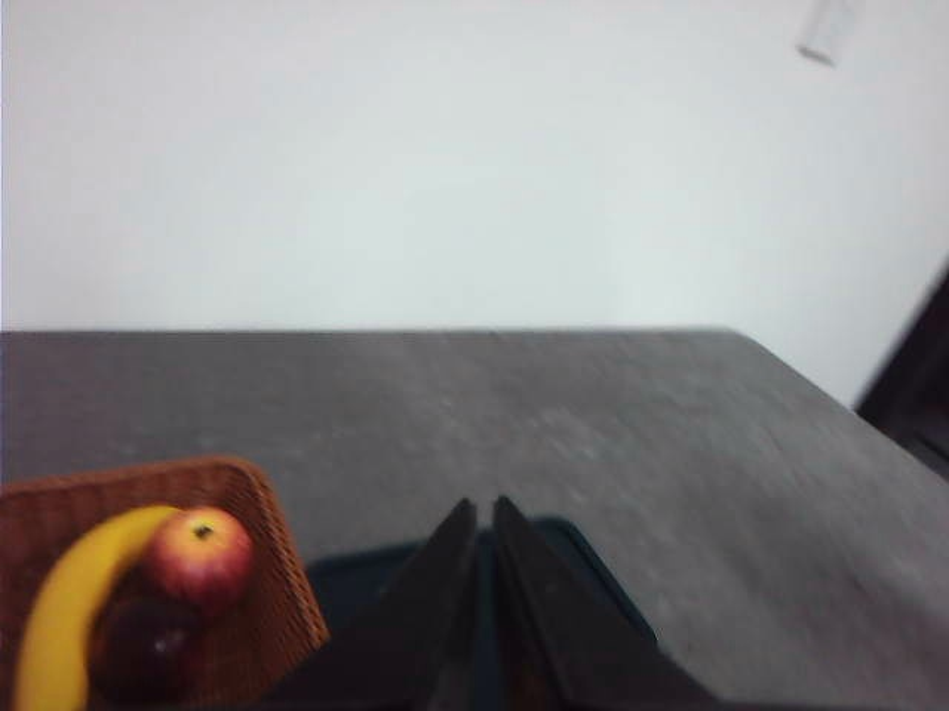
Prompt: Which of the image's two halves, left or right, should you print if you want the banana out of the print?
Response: Right

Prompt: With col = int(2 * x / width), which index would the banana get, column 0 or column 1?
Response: Column 0

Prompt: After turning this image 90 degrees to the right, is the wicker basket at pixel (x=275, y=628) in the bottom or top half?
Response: Top

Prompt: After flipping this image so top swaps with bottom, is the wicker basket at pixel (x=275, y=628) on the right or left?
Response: Left

